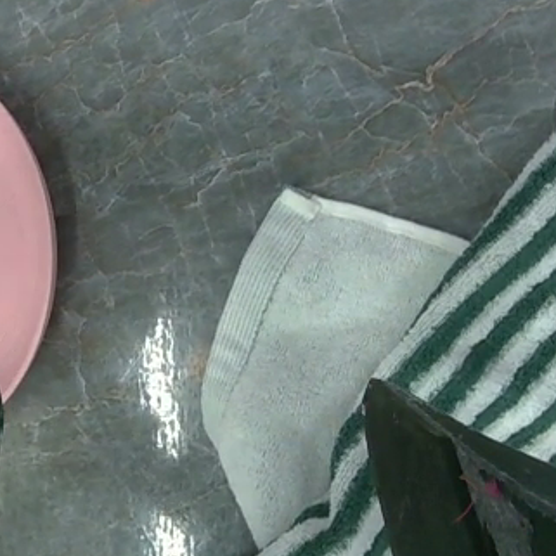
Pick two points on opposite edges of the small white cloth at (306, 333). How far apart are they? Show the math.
Real span ≈ 12.3 cm
Edges: (226, 475), (376, 212)
Span in the image = √((376 - 226)² + (475 - 212)²) = 303 px
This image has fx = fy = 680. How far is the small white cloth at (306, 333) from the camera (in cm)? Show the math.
Distance = focal length · real span / span in the image = 680 · 12.3 / 303 = 27.6 cm
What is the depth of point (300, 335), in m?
0.284
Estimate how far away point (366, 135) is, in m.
0.277
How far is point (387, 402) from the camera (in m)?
0.134
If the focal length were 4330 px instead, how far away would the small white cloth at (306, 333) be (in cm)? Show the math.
Distance = focal length · real span / span in the image = 4330 · 12.3 / 303 = 175.8 cm
